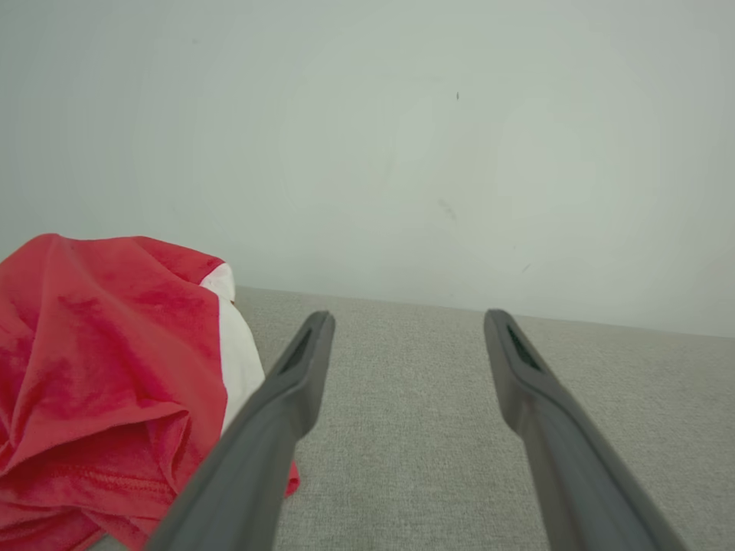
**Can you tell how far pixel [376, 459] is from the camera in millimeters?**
Roughly 232 mm.

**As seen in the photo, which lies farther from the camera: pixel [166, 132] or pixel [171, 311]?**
Pixel [166, 132].

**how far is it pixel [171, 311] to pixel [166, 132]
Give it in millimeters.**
Roughly 418 mm.

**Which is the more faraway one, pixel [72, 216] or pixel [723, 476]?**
Pixel [72, 216].

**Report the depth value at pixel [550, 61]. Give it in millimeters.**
Roughly 528 mm.

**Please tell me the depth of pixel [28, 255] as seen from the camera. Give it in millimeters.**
Roughly 207 mm.

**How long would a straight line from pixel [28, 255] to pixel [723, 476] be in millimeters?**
Roughly 463 mm.

